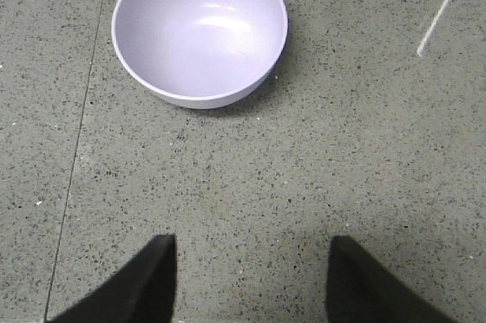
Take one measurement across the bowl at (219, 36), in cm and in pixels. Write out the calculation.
Actual size ≈ 12.9 cm
Edges: (112, 36), (285, 36)
Size in pixels = 285 - 112 = 173 px
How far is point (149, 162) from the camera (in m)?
0.349
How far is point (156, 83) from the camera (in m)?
0.338
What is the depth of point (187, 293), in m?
0.316
